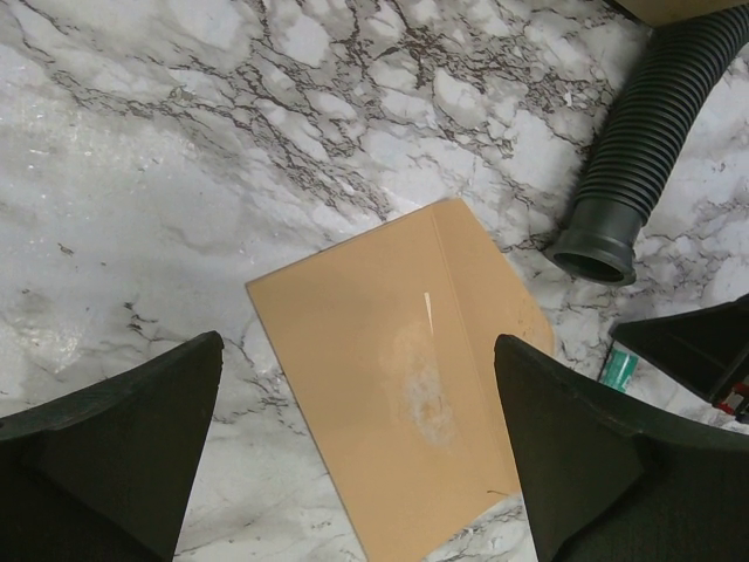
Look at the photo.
How far ahead of your fingertips is the black ribbed tube at <691, 53>, counting only the way the gripper faces?
=> about 20.6 centimetres
Is the black ribbed tube at <691, 53> positioned to the left or right of the gripper in this frame?
=> right
